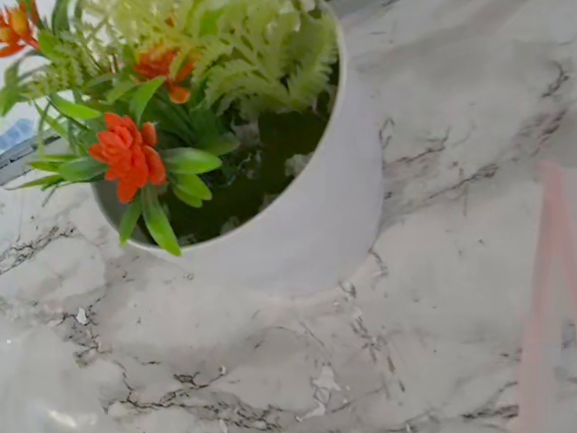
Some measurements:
Which is further off, point [274, 313] or point [286, 115]?
Point [274, 313] is the farther one.

Which is further off, point [77, 316] or point [364, 299]?
Point [77, 316] is the farther one.

Which is further off, point [361, 345] or point [277, 78]?
Point [361, 345] is the farther one.

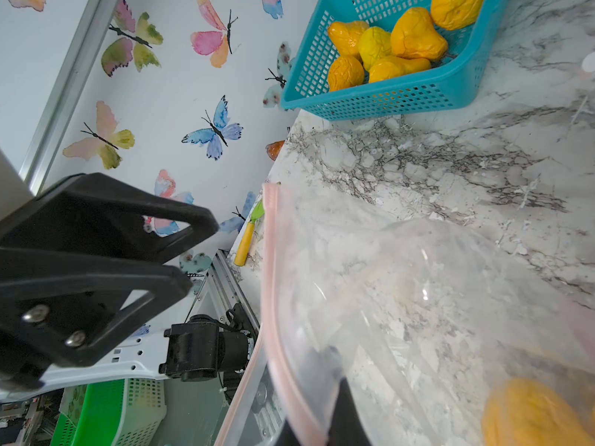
Which is further off, point [502, 114] or point [63, 114]?
Point [63, 114] is the farther one.

Which is further off, point [555, 93] or point [396, 132]?
Point [396, 132] is the farther one.

Which is further off, point [384, 397] or point [563, 188]?
Point [384, 397] is the farther one.

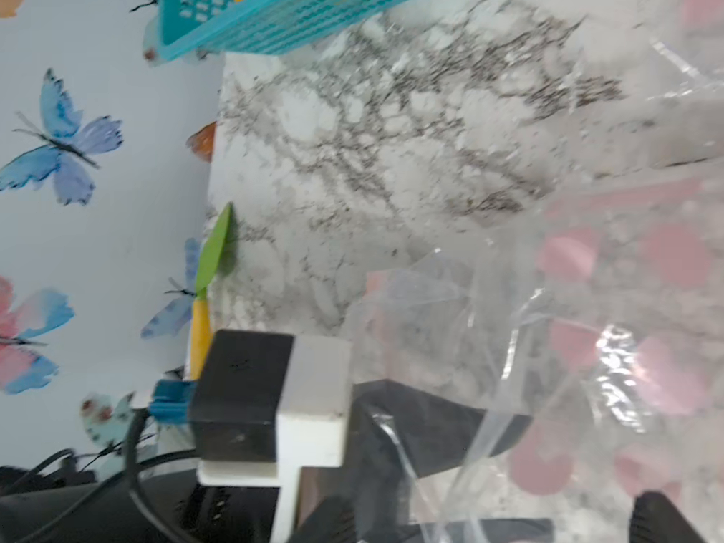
Which is further off, point [238, 515] or point [153, 317]?
Point [153, 317] is the farther one.

Which is further off, point [182, 271] or point [719, 95]?
Point [182, 271] is the farther one.

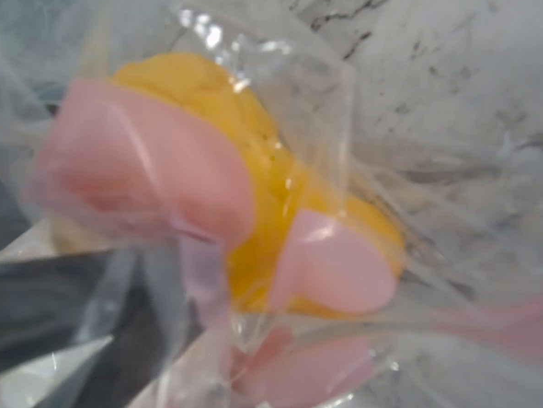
Which is further off, point [487, 84] or point [93, 8]?
Point [93, 8] is the farther one.

